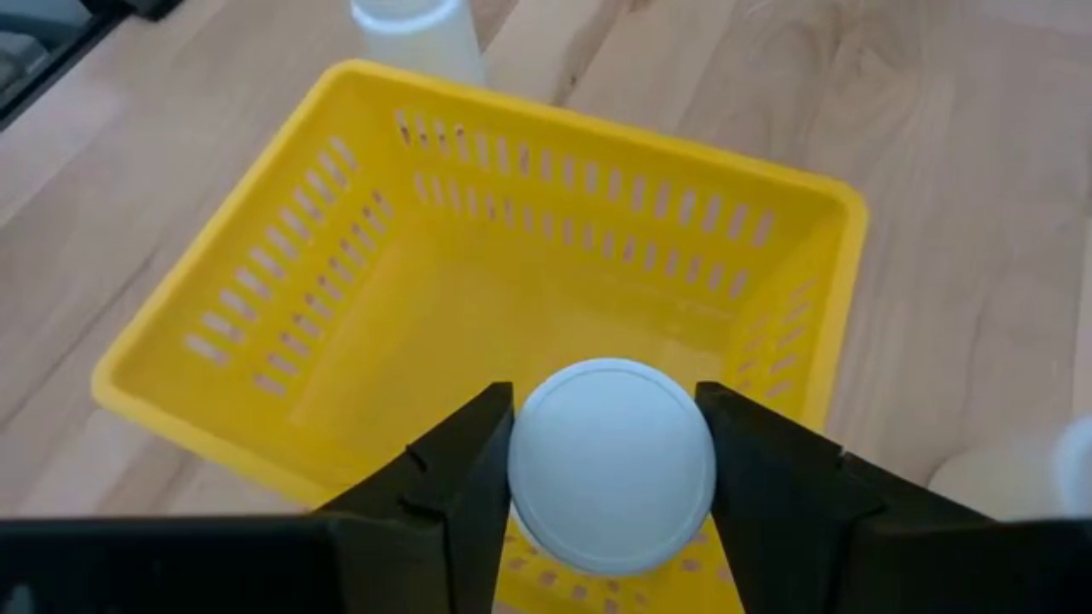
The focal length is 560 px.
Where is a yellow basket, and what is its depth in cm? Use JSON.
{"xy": [464, 237], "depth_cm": 20.1}
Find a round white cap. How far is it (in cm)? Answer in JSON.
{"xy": [611, 461], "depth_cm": 9.5}
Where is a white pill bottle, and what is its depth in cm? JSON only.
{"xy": [418, 31], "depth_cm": 18.2}
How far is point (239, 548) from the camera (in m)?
0.035
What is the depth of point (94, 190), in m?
0.228
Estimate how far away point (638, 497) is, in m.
0.093
